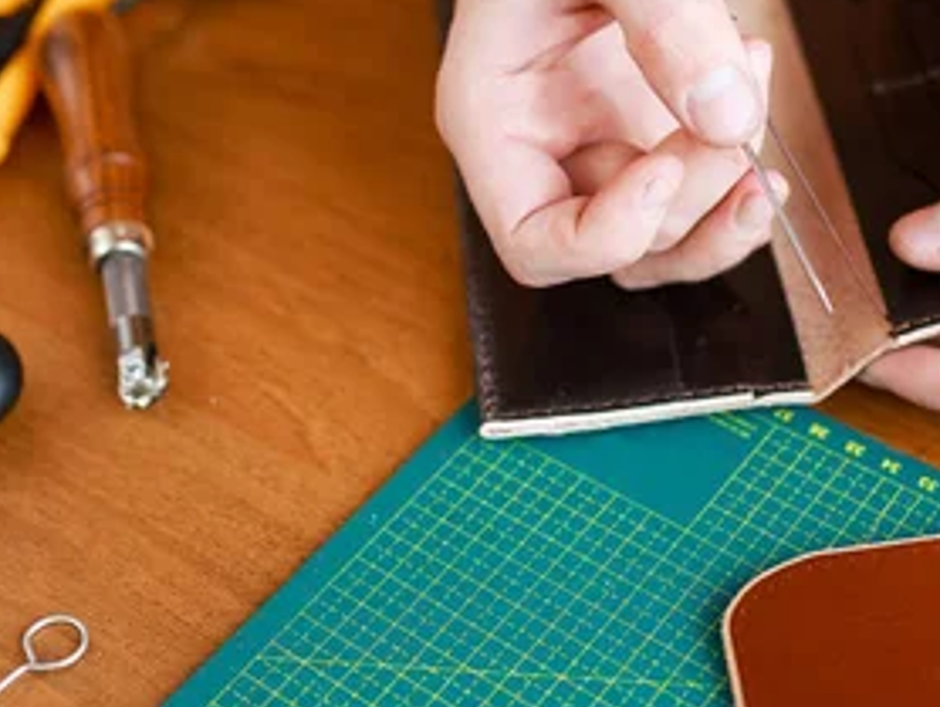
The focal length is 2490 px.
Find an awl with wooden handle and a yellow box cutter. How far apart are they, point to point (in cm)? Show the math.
Awl with wooden handle: pixel (109, 187), depth ≈ 70.6 cm
Yellow box cutter: pixel (8, 52), depth ≈ 75.9 cm
Offset in the image plane ≈ 5.9 cm
Depth offset = 75.9 - 70.6 = 5.3 cm
Distance = √(offset in the image plane² + depth offset²) = √(5.9² + 5.3²) = 7.9 cm
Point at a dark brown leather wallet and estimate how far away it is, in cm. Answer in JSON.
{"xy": [867, 153], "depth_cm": 69.9}
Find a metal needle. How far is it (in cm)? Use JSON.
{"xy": [782, 218], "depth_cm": 69.1}
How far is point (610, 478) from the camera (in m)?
0.66
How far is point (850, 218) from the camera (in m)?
0.69
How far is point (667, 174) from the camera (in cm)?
64.3
